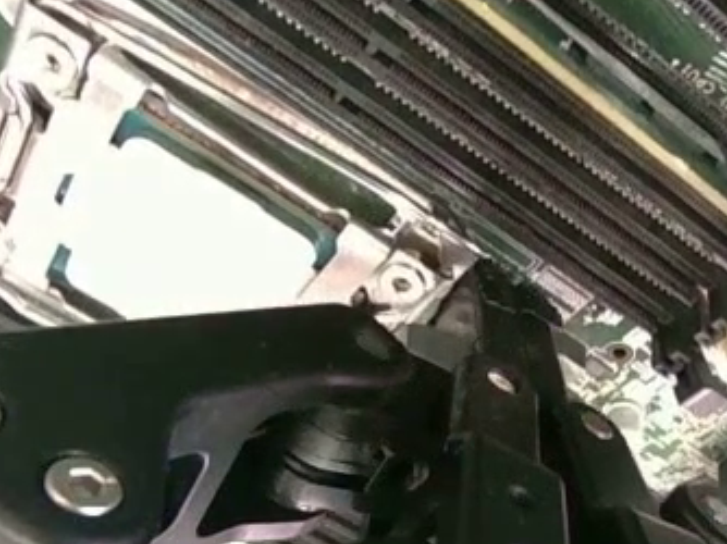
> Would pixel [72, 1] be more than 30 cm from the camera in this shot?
No.
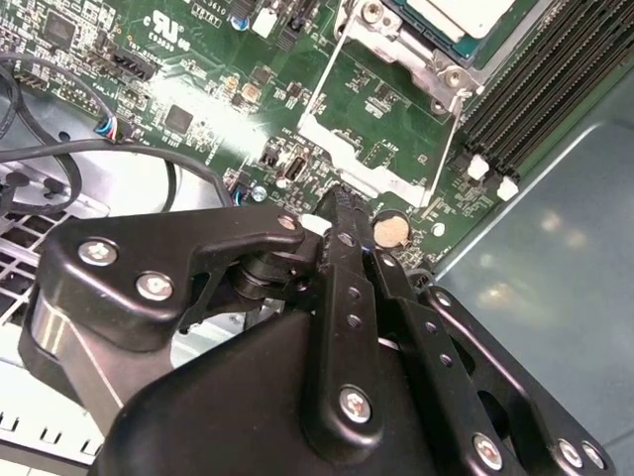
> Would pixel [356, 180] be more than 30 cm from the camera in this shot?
No.
